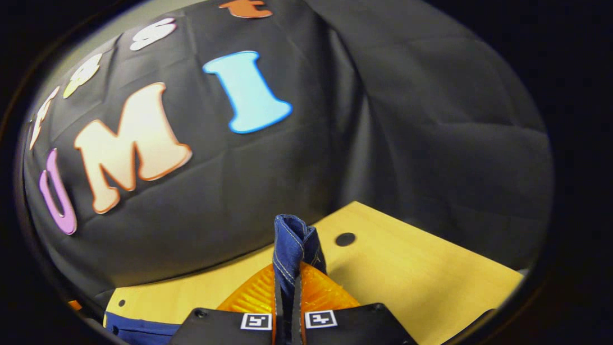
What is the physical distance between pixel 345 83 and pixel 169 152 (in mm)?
649

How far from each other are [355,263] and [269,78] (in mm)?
589

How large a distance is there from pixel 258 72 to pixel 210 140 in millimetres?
273

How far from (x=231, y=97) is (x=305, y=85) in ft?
0.774

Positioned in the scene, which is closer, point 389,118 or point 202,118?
point 202,118

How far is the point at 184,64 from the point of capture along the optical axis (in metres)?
0.350

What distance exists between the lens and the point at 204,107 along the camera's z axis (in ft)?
1.273

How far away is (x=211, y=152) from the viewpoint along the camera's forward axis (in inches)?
15.80

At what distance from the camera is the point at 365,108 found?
0.665 metres

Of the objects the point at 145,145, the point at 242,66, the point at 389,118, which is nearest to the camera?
the point at 145,145

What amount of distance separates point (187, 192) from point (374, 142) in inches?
26.39

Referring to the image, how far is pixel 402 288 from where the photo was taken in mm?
207

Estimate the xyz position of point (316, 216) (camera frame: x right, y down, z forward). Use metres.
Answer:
(0.035, 0.161, 0.561)

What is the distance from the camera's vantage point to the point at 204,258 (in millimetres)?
410

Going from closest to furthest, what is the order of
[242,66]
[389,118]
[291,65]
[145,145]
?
[145,145] < [242,66] < [291,65] < [389,118]

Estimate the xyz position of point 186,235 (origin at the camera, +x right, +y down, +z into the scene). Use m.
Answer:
(-0.326, 0.193, 0.379)

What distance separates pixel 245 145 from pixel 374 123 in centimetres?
52.1

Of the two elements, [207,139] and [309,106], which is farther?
[309,106]

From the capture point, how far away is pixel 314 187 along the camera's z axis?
1.776 feet

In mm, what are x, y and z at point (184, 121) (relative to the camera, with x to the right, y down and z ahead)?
(-305, -158, 366)

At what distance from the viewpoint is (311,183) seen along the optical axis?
1.751 ft

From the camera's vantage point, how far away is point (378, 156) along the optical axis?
0.681 m

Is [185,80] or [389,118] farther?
[389,118]
